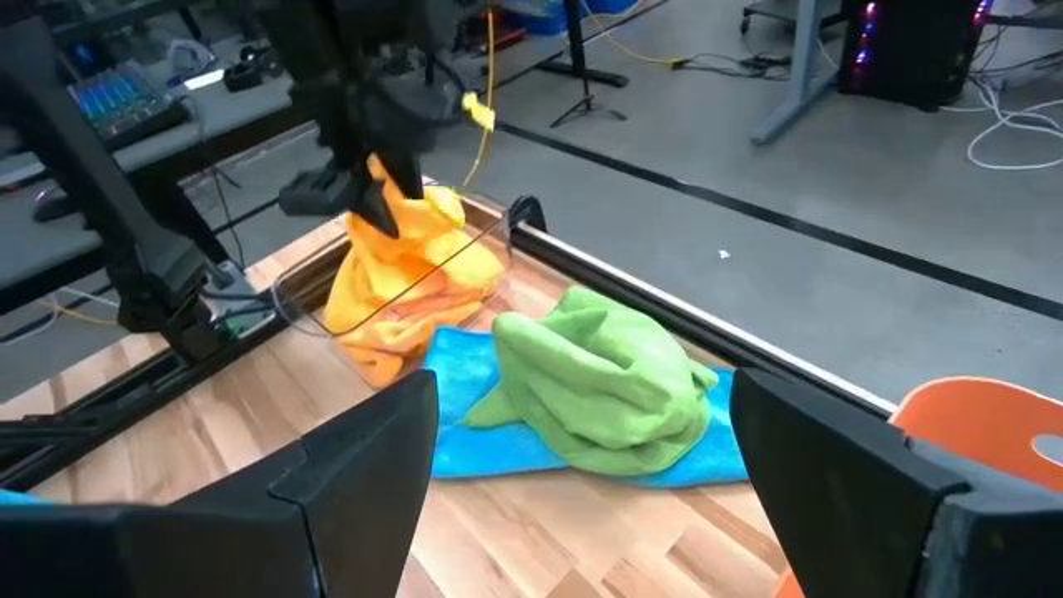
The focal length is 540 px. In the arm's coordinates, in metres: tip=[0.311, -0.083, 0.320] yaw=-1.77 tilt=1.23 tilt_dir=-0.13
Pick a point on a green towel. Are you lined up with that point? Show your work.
Green towel: at (598, 374)
Going straight down, the gripper lands: below the picture
Gap right in the picture ≈ -0.014 m
Gap up in the picture ≈ 0.215 m
Picture right, in the arm's axes = (cos(yaw), sin(yaw)) = (cos(-1.77), sin(-1.77)) = (-0.198, -0.980)
Picture up, in the arm's axes = (-sin(yaw), cos(yaw)) = (0.980, -0.198)
Move = gap right × picture right + gap up × picture up = -0.014 × (-0.198, -0.980) + 0.215 × (0.980, -0.198) = (0.213, -0.029) m
New position = tip + move = (0.311, -0.083) + (0.213, -0.029) = (0.524, -0.112) m
Distance to move = √(0.213² + (-0.029)²) = 0.215 m
Lined up (within 0.02 m)? 0.215 ≥ 0.02, so no
